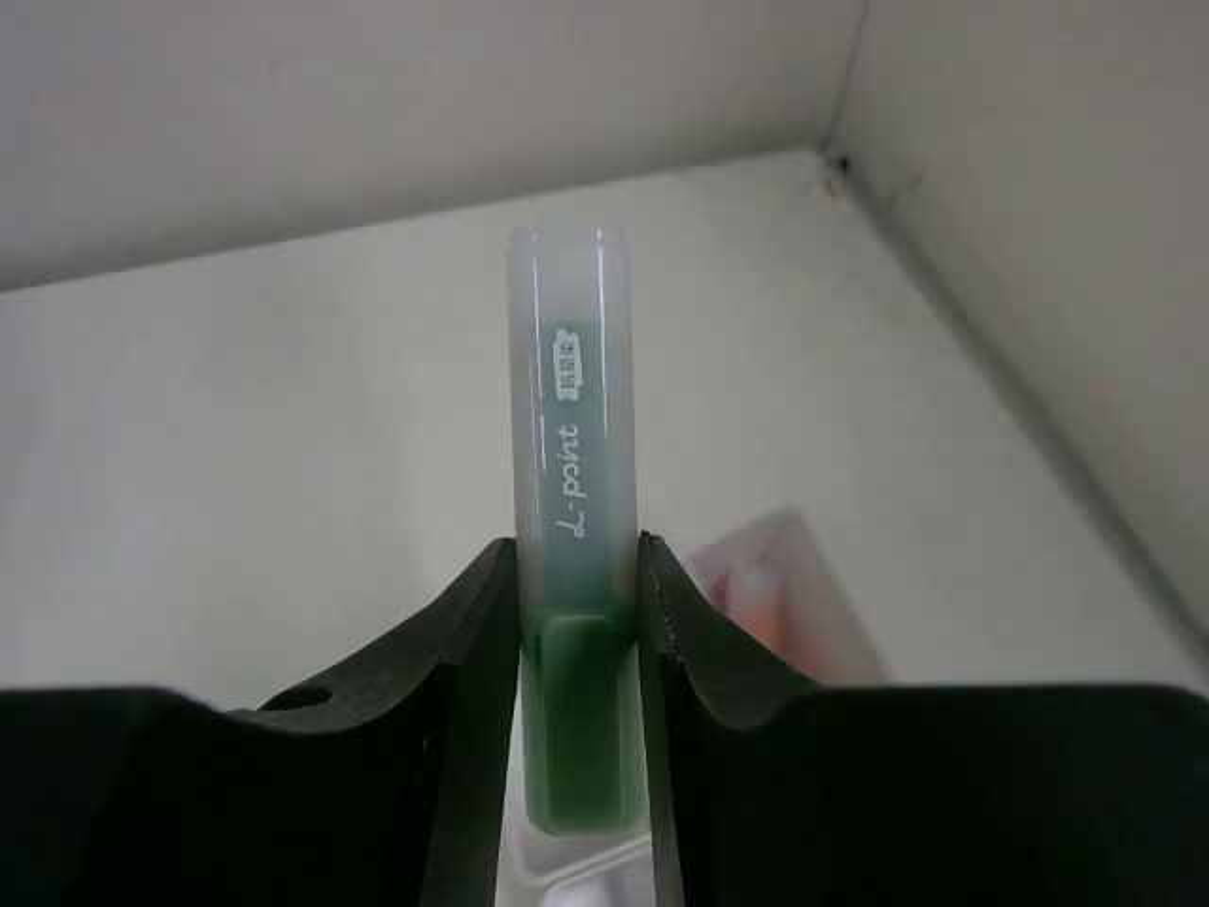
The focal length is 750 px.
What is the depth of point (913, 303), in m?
0.551
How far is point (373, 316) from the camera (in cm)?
52.9
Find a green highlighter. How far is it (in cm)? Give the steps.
Pixel: (569, 274)
Opposite edges: (567, 228), (584, 833)
Size in pixels = √((584 - 567)² + (833 - 228)²) = 605 px
True size ≈ 11.2 cm
Depth = focal length × true size / size in pixels = 750 × 11.2 / 605 = 13.9 cm
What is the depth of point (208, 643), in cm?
39.8
